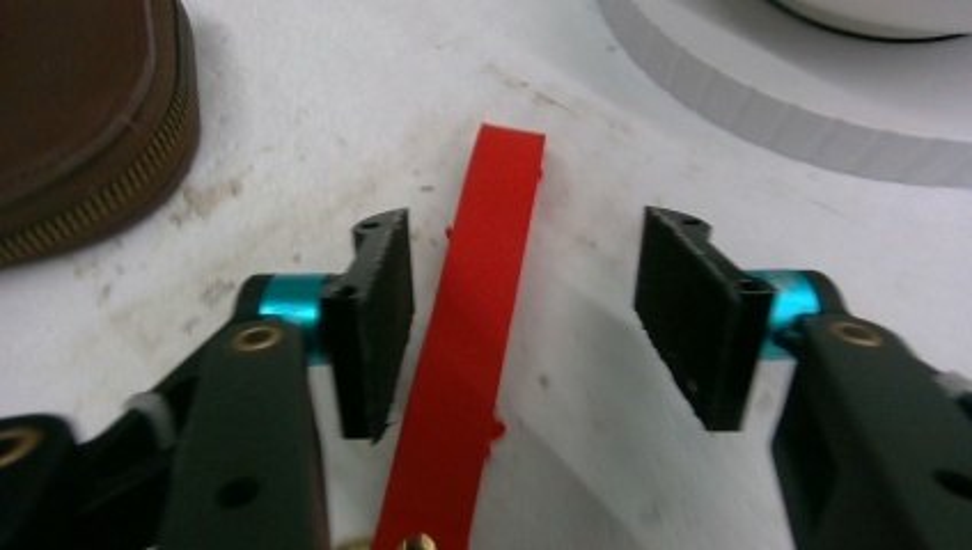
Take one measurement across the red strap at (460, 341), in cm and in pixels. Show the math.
Real span ≈ 1.3 cm
Edge pixels: (425, 333), (505, 353)
Span in pixels = √((505 - 425)² + (353 - 333)²) = 82 px
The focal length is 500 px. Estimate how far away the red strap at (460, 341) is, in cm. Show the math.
Distance = focal length · real span / span in pixels = 500 · 1.3 / 82 = 7.9 cm
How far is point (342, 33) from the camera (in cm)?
16.2
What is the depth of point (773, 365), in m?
0.09
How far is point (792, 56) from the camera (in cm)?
12.3
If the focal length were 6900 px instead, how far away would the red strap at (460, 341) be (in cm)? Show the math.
Distance = focal length · real span / span in pixels = 6900 · 1.3 / 82 = 109.4 cm
